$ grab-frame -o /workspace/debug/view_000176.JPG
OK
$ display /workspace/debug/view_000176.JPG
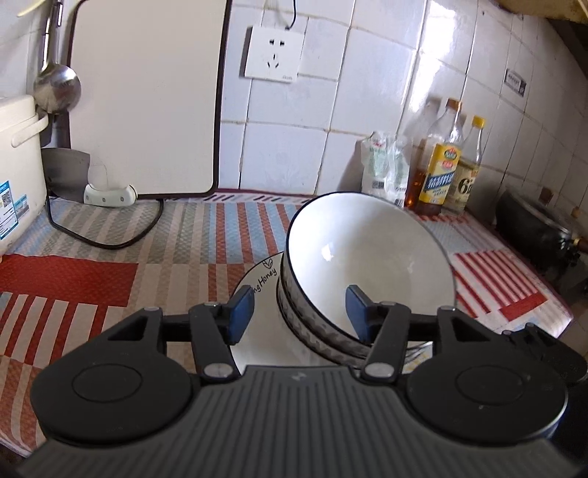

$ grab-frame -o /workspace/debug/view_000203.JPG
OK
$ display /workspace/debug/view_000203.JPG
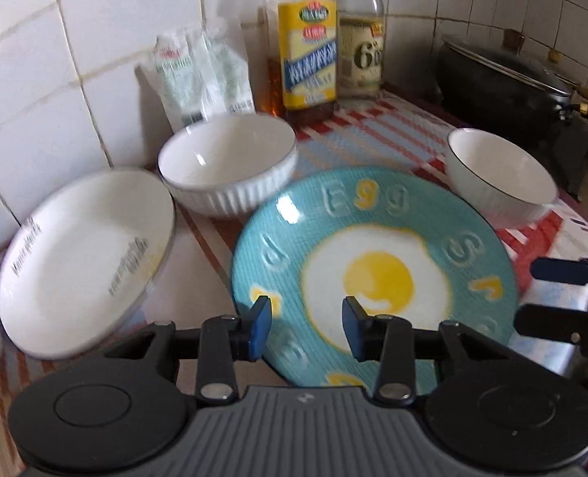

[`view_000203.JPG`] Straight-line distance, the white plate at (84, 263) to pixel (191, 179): 12.8 cm.
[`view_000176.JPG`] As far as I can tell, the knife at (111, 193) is 35.7 cm from the camera.
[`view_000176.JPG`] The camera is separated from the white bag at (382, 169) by 50.7 cm.
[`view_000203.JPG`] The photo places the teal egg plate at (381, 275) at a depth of 21.3 cm.
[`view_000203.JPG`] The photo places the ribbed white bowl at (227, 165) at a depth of 27.7 cm.
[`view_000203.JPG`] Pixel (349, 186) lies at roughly 25.3 cm from the camera.
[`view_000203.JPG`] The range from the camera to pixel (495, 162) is 25.4 cm.
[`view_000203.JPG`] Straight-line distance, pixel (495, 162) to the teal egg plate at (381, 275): 18.1 cm.
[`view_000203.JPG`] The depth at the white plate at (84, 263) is 23.0 cm.
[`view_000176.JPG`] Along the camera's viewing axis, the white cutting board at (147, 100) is 34.0 cm out.
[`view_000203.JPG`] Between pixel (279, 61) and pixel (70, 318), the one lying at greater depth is pixel (279, 61).
